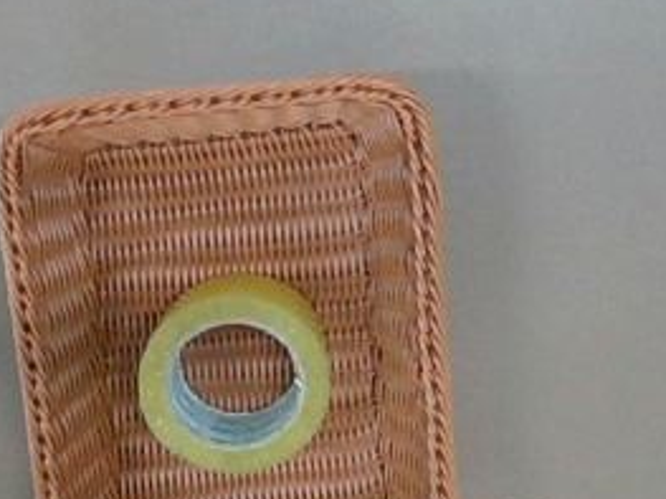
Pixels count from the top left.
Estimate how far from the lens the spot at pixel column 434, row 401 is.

around 572 mm

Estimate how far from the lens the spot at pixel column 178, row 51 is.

around 578 mm

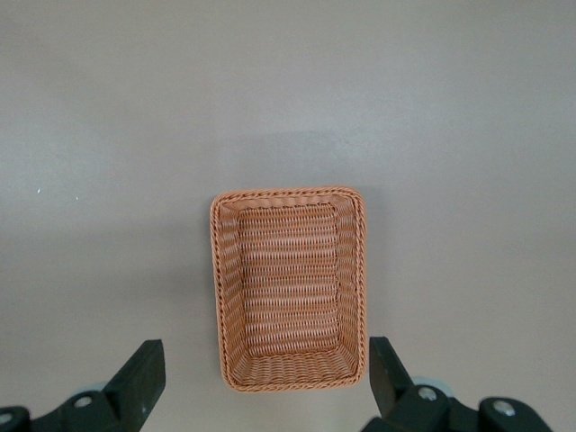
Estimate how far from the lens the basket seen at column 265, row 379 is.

around 597 mm

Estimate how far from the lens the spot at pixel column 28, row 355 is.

around 635 mm

